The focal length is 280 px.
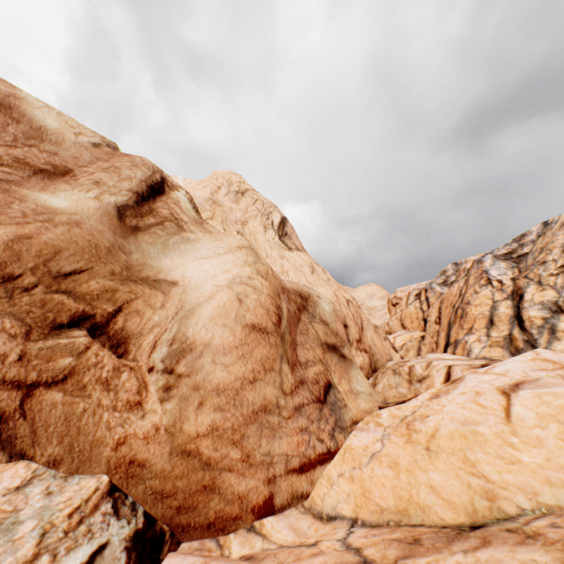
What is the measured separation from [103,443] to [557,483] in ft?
27.2

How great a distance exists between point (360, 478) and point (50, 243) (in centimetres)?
907

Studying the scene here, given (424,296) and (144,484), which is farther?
(424,296)

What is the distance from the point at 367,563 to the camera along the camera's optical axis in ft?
14.7

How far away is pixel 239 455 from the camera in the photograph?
639 cm

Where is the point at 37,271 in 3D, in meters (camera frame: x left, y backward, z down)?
(5.19, -5.99, -0.22)

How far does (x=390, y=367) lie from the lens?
11.7 meters

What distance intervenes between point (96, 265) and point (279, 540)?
7.36 meters

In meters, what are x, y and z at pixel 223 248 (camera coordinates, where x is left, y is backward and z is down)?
(1.75, -8.43, -0.99)

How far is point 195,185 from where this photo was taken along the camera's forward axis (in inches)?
742

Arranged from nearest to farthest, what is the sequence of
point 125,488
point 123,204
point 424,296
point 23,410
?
point 23,410 → point 125,488 → point 123,204 → point 424,296

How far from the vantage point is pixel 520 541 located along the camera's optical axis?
12.6ft

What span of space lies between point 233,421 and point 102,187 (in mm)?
7105

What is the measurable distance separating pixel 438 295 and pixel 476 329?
1740cm

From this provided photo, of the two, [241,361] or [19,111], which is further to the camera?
[19,111]

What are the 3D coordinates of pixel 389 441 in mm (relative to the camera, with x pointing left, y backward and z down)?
(-2726, -7180, 4072)

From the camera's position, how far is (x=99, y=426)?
5527 millimetres

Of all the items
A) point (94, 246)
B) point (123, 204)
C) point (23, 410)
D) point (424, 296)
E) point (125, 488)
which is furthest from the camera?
point (424, 296)

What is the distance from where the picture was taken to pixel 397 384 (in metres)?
10.4

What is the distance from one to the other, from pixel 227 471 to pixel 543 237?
2480 centimetres

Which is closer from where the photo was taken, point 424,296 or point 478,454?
point 478,454

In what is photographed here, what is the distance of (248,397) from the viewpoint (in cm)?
664

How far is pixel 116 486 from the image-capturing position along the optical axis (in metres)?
5.58
